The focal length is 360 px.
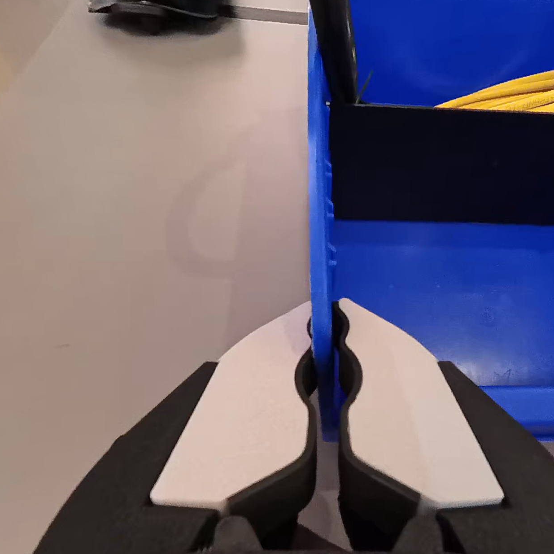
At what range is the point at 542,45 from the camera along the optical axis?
271 mm

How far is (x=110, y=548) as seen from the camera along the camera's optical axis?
55 millimetres

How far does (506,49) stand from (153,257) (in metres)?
0.30

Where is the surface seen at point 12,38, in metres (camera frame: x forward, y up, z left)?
(0.439, 0.222, 0.247)

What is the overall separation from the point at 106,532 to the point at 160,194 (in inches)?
9.36

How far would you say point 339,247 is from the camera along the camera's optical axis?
0.754 ft

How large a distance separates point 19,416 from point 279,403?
0.542 feet

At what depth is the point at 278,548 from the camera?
139 millimetres

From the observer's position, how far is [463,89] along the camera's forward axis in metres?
0.30

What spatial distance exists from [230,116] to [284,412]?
0.947 feet

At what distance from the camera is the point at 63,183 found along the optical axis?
280 mm

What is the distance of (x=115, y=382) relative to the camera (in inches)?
7.55

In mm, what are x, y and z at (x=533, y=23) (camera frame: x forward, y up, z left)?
(263, 179, -186)

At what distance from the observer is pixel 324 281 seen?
0.11m

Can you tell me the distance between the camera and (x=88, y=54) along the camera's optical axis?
0.38 meters

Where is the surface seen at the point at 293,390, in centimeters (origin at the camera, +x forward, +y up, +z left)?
(8.3, -2.8, -0.5)
